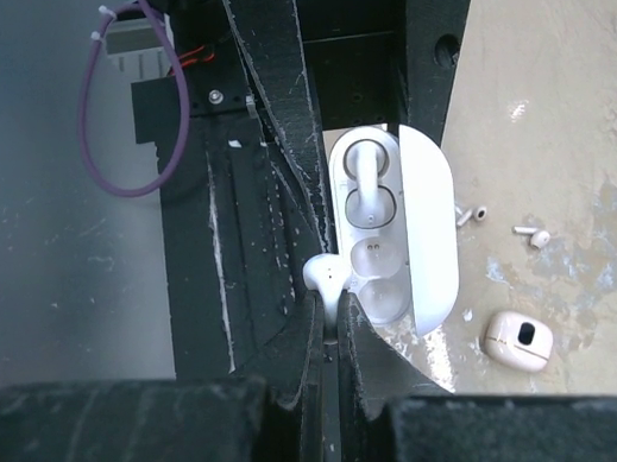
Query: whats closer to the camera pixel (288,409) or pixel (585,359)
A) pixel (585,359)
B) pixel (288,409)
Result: B
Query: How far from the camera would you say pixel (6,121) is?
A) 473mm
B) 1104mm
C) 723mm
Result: A
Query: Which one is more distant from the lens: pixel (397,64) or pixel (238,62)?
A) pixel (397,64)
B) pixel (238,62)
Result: B
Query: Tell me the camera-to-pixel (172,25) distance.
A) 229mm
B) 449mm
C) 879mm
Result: B
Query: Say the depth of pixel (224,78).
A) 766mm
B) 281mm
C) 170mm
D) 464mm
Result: D
